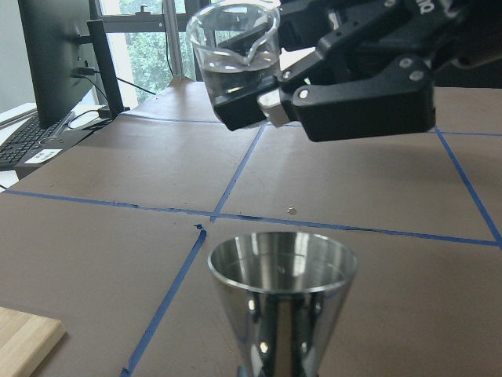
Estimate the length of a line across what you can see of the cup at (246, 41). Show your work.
Actual span ≈ 4.8 cm
Endpoints: (196, 59), (276, 31)
Span in pixels = √((276 − 196)² + (59 − 31)²) = 85 px
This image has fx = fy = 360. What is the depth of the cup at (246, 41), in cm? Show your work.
Depth = focal length × actual span ÷ span in pixels = 360 × 4.8 ÷ 85 = 20.3 cm
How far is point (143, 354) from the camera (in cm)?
35.8
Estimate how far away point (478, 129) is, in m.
0.825
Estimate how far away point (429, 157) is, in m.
0.713
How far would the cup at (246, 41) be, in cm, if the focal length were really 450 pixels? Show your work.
Depth = focal length × actual span ÷ span in pixels = 450 × 4.8 ÷ 85 = 25.4 cm
